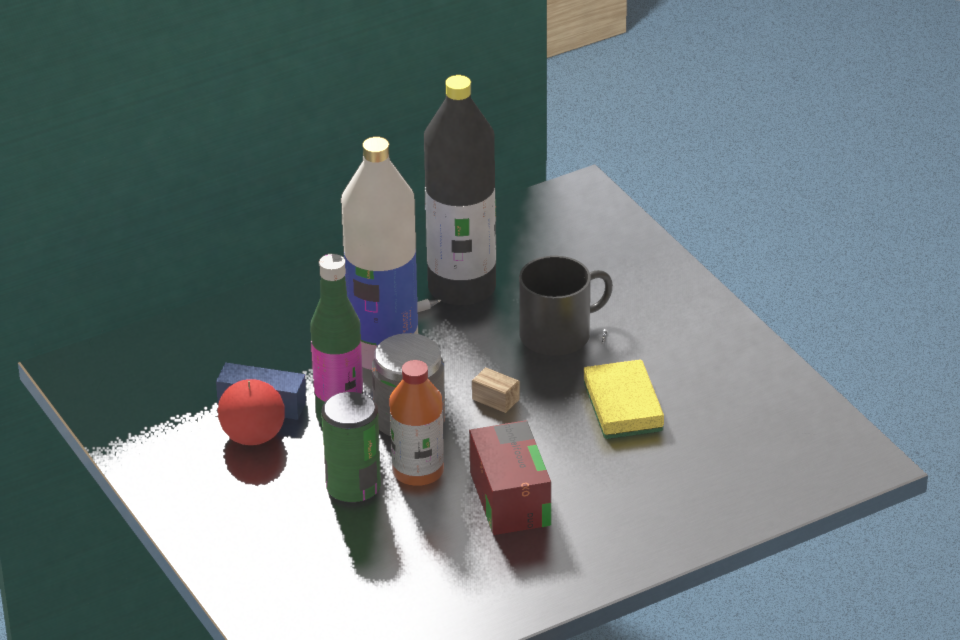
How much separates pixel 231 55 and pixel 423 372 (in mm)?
605

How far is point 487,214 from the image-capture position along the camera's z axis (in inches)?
158.36

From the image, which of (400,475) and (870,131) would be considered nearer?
(400,475)

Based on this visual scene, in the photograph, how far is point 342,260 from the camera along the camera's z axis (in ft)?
12.400

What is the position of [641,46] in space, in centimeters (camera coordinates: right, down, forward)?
(31.3, -53.0, 619.8)

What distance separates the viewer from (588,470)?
3.827 meters

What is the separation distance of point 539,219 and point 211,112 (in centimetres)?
45.7

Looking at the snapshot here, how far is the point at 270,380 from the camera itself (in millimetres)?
3904

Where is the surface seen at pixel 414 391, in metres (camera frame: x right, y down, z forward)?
(-0.077, 0.084, 3.740)

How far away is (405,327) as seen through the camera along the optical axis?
12.980ft

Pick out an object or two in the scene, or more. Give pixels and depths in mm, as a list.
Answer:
- bottle (460,199): 3988 mm

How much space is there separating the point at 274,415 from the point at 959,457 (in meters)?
1.718

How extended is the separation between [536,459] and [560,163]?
2196 mm

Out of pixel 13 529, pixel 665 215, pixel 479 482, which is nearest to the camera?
pixel 479 482

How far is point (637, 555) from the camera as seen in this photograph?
3.706 meters

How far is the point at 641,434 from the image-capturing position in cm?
388.0

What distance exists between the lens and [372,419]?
3721 mm

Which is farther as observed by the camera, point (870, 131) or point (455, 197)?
point (870, 131)
